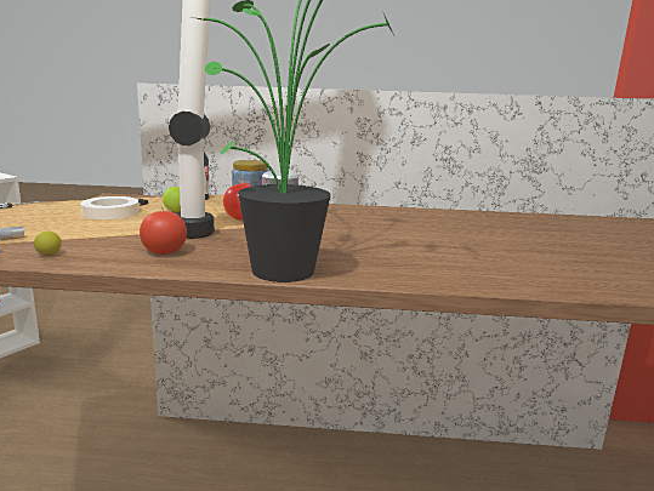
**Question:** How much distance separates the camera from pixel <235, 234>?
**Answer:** It's about 97.1 cm away.

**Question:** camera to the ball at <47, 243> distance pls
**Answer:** I'd estimate 79.1 cm.

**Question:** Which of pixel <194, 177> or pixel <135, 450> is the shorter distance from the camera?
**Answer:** Pretty sure it's pixel <194, 177>.

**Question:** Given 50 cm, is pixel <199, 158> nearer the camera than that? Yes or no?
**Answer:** No.

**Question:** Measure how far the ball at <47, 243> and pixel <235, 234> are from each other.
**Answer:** It comes to 32.1 cm.

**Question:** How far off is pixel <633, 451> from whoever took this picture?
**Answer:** 177.4 cm or so.

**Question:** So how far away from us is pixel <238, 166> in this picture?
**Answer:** Around 115.4 cm.

